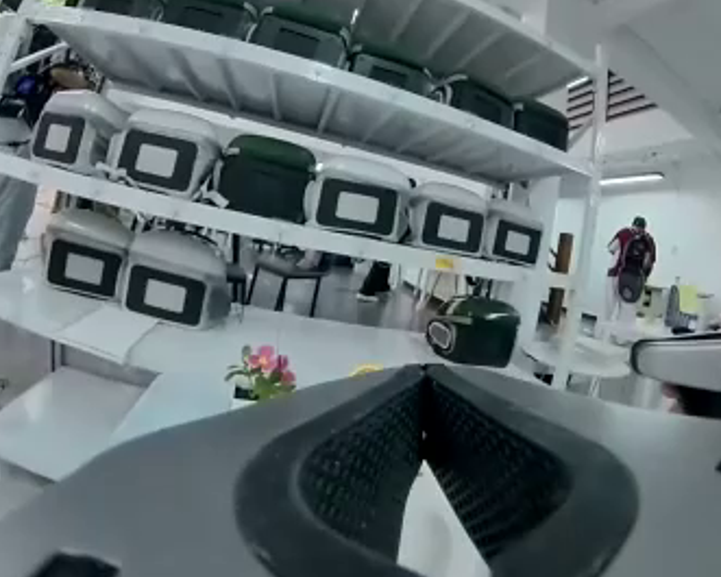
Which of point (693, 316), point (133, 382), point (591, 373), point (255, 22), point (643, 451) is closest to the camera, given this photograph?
point (643, 451)

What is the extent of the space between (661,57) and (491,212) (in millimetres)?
2458

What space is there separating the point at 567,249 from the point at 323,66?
165.82 inches

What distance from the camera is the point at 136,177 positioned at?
85.9cm

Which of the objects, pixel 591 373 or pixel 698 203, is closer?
pixel 591 373

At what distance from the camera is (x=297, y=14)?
2.523 ft

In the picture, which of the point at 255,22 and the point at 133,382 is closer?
the point at 255,22

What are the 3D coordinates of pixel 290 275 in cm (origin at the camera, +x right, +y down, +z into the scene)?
(-45.5, -7.8, 218.5)

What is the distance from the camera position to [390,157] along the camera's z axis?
56.03 inches

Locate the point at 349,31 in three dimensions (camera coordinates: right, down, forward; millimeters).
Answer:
(-61, -775, 812)

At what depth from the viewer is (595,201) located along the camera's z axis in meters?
1.002

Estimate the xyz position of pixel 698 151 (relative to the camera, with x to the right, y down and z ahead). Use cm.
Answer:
(423.1, -146.7, 258.5)

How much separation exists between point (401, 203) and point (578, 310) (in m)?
0.767

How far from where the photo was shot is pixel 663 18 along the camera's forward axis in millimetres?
1165

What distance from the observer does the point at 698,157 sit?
2780 mm

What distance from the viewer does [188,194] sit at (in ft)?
2.928

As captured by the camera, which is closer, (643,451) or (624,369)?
(643,451)

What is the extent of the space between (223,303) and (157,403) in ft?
1.776

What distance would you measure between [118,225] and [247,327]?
1.812ft

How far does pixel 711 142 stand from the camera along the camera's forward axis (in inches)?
79.11

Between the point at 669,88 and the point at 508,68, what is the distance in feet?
6.714

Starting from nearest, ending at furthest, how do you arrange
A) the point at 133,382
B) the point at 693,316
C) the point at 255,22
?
1. the point at 255,22
2. the point at 133,382
3. the point at 693,316

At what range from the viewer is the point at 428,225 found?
108.1 centimetres
